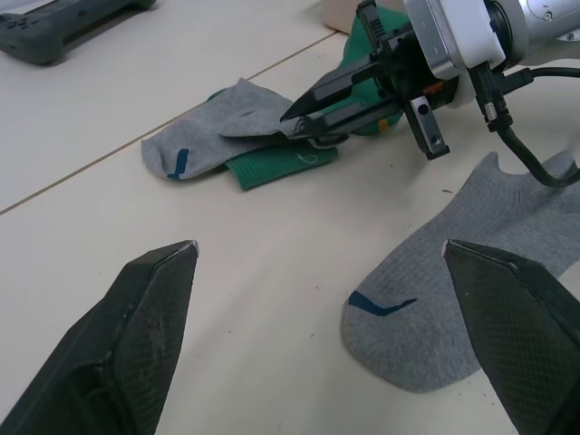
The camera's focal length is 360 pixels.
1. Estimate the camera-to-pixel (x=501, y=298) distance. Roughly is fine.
7 cm
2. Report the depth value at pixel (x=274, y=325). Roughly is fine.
20 cm
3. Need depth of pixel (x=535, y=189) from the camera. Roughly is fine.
25 cm
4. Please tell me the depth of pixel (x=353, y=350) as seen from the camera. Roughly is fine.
18 cm
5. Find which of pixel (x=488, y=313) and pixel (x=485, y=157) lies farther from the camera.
Pixel (x=485, y=157)
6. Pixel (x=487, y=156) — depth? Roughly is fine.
27 cm
